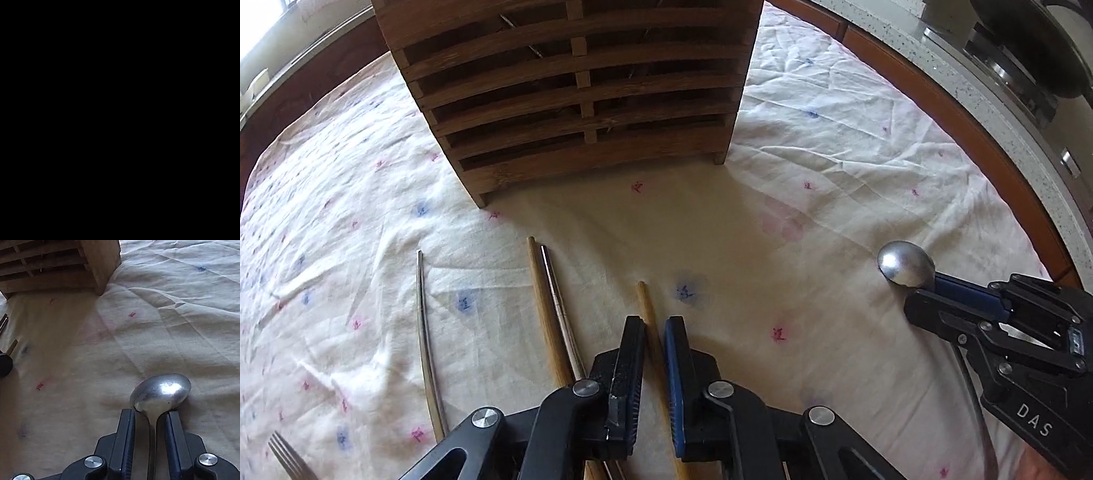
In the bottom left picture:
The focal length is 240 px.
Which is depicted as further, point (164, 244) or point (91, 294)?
point (164, 244)

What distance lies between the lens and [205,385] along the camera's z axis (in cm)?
13.1

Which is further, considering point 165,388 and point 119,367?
point 119,367

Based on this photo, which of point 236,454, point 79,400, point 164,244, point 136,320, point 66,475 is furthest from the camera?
point 164,244

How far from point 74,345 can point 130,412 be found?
85mm

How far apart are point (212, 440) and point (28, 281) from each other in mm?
224

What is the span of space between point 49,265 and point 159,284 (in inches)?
4.00

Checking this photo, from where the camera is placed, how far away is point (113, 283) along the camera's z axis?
216 mm

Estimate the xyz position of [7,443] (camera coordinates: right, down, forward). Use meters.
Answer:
(-0.081, 0.058, 0.147)

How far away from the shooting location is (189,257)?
0.690 ft

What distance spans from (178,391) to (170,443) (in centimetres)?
3.9

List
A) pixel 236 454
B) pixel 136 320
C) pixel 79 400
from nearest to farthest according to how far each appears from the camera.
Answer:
pixel 236 454 < pixel 79 400 < pixel 136 320

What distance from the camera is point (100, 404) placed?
0.475 ft

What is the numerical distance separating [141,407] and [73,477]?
6.4cm

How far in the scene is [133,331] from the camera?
0.564 ft

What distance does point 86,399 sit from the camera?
150 millimetres

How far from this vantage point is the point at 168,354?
151 mm

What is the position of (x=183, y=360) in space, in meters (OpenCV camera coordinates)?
(0.040, 0.001, 0.145)

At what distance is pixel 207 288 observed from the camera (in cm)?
17.7

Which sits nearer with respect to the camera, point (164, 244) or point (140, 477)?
point (140, 477)

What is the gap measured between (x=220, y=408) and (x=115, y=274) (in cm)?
16.4

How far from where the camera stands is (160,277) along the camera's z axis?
0.659 ft

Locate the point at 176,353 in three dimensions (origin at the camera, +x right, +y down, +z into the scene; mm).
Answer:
(37, -4, 150)
